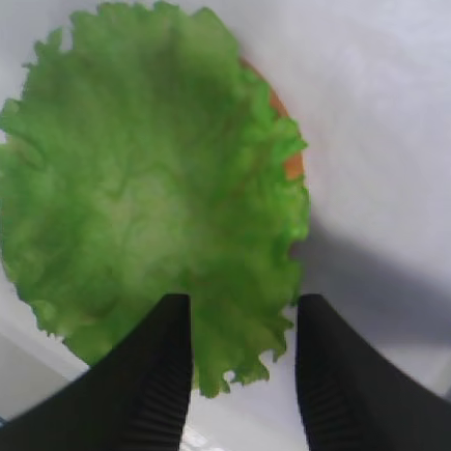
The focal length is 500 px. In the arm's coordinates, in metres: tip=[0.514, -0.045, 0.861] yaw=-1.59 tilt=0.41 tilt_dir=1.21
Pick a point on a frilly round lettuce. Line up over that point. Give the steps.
Frilly round lettuce: pixel (142, 188)
Going straight down, the gripper lands at: (272, 291)
Offset right in the image ≈ -0.042 m
Offset up in the image ≈ 0.025 m
Image right, in the arm's axes = (cos(yaw), sin(yaw)) = (cos(-1.59), sin(-1.59)) = (-0.019, -1.000)
Image up, in the arm's axes = (-sin(yaw), cos(yaw)) = (1.000, -0.019)
Move = offset right × image right + offset up × image up = -0.042 × (-0.019, -1.000) + 0.025 × (1.000, -0.019) = (0.026, 0.042) m
New position = tip + move = (0.514, -0.045) + (0.026, 0.042) = (0.540, -0.003) m
Length of the move = √(0.026² + 0.042²) = 0.049 m
Lined up to begin with (within 0.02 m)? 0.049 ≥ 0.02, so no
